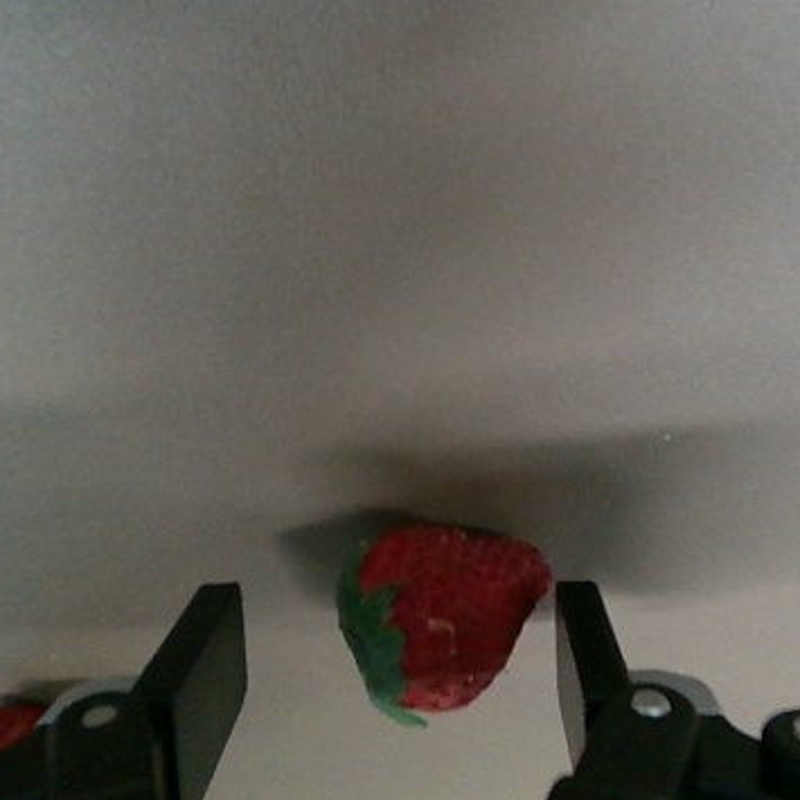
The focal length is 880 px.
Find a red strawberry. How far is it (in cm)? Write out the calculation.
Position in the image: (440, 614)
Opposite edges: (374, 703), (476, 530)
Apparent size = √((476 − 374)² + (703 − 530)²) = 201 px
Real size ≈ 3.4 cm
Depth = focal length × real size / apparent size = 880 × 3.4 / 201 = 14.9 cm
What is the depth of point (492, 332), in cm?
14.2
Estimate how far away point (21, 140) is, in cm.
12.8
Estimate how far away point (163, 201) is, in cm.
13.2
